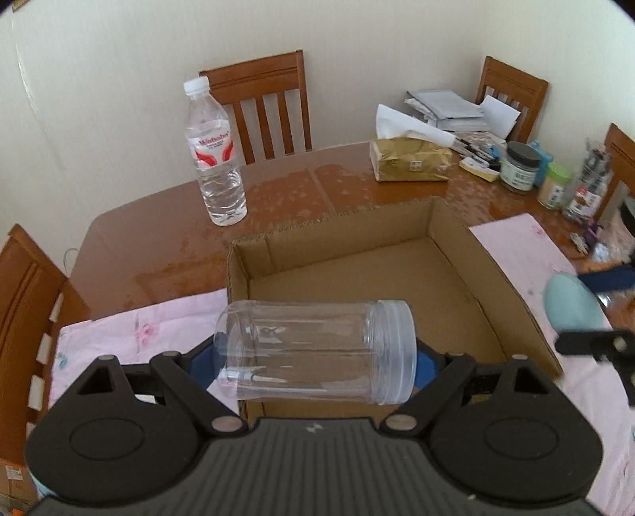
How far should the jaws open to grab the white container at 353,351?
4.3 centimetres
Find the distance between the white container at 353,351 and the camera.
12.0 centimetres
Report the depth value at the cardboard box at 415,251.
35.3 centimetres
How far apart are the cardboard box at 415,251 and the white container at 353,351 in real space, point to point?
26.4 centimetres
